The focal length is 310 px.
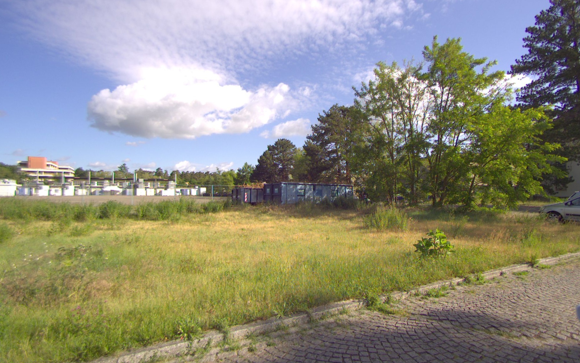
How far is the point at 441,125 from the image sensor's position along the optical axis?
16600 millimetres

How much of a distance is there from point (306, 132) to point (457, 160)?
47981mm

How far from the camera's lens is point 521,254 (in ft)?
22.9

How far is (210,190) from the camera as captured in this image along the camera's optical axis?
30039mm

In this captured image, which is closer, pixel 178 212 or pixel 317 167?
pixel 178 212

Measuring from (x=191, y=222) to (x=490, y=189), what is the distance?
1549cm

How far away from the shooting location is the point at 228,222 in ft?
43.0

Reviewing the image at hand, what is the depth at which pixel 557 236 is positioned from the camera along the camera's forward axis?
30.2 feet

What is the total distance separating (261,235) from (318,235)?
1.85 metres

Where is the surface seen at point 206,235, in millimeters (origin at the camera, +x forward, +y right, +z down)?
(9625, -2626, 1625)

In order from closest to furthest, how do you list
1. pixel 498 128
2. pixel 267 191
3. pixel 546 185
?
pixel 498 128 < pixel 267 191 < pixel 546 185

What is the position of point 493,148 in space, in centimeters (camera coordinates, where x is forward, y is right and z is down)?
(1515, 1015, -157)

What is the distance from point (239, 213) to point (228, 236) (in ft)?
20.7

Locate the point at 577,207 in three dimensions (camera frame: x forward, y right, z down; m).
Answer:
(13.56, 12.95, 1.13)

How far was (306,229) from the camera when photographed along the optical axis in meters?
11.0

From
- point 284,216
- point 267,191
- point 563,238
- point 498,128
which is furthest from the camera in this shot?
point 267,191

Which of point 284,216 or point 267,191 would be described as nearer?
point 284,216

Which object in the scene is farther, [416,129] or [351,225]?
[416,129]

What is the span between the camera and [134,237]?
26.1 ft

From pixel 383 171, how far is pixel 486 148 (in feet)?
18.3

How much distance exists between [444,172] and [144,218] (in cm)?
1557

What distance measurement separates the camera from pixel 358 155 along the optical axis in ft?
67.1

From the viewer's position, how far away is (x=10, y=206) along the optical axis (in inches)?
512
